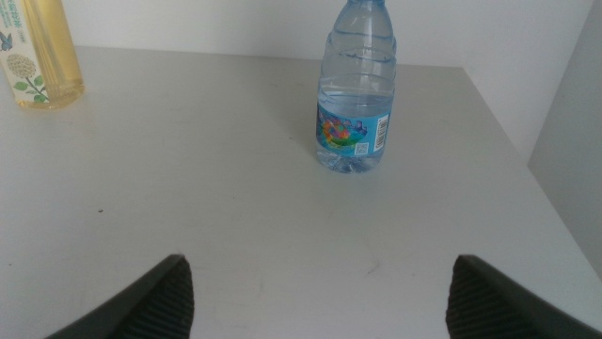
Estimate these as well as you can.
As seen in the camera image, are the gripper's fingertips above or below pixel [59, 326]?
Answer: above
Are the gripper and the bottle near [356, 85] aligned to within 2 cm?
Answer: no
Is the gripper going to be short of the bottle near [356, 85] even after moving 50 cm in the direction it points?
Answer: no
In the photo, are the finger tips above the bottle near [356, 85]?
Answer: no
